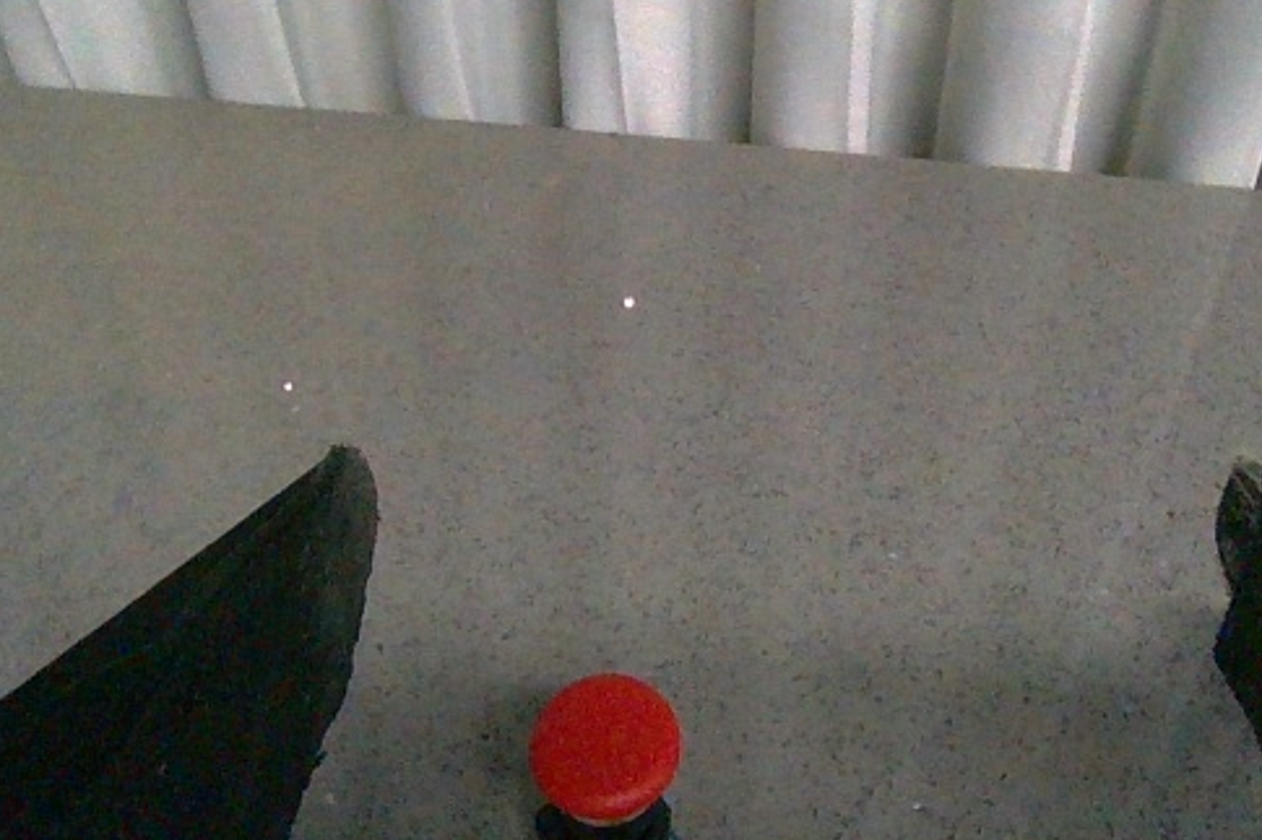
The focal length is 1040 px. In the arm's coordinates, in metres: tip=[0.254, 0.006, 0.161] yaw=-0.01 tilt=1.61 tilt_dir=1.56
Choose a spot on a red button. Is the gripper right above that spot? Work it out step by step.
Red button: at (604, 763)
Where the gripper would land: below the picture
Offset right in the picture ≈ -0.026 m
Offset up in the picture ≈ 0.088 m
Picture right, in the arm's axes = (cos(yaw), sin(yaw)) = (cos(-0.01), sin(-0.01)) = (1.000, -0.010)
Picture up, in the arm's axes = (-sin(yaw), cos(yaw)) = (0.010, 1.000)
Move = offset right × picture right + offset up × picture up = -0.026 × (1.000, -0.010) + 0.088 × (0.010, 1.000) = (-0.025, 0.088) m
Goal = tip + move = (0.254, 0.006) + (-0.025, 0.088) = (0.229, 0.094) m
Distance to move = √((-0.025)² + 0.088²) = 0.091 m
Lined up (within 0.02 m)? 0.091 ≥ 0.02, so no
